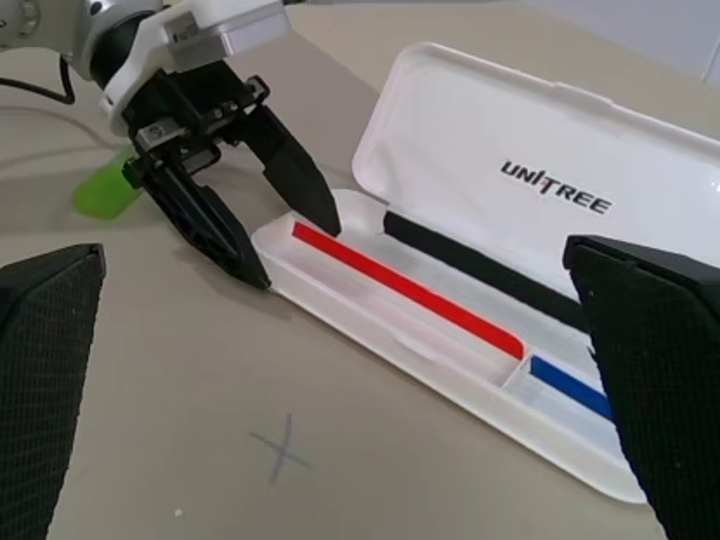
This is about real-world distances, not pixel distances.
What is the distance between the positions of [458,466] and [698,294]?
0.195m

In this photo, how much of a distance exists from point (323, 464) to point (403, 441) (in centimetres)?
3.3

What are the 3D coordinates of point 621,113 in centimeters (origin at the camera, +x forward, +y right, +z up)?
(32.3, 11.9, 7.2)

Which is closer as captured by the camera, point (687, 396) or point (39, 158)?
point (687, 396)

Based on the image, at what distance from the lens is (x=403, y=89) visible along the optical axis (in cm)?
36.3

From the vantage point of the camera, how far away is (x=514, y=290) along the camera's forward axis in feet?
1.107

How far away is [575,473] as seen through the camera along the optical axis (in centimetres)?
26.2

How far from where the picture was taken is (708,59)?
0.765 metres

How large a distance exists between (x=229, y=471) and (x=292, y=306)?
0.091 meters

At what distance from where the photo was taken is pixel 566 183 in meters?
0.335

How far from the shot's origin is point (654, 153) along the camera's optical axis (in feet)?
1.050

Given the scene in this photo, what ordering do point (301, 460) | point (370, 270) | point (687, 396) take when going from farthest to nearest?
point (370, 270), point (301, 460), point (687, 396)

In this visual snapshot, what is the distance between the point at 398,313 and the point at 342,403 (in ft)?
0.177

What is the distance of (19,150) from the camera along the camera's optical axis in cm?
38.2

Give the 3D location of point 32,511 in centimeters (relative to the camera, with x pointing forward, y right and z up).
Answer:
(7.1, -3.5, -2.6)

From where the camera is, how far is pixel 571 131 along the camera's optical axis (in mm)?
333

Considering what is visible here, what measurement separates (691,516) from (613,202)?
0.876ft

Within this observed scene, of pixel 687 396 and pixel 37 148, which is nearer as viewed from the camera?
pixel 687 396

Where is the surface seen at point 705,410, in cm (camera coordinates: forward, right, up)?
(7.6, 3.5, -1.4)

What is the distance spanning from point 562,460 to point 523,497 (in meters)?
0.021

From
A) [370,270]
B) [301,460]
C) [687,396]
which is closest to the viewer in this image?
[687,396]

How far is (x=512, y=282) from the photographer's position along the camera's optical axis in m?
0.338
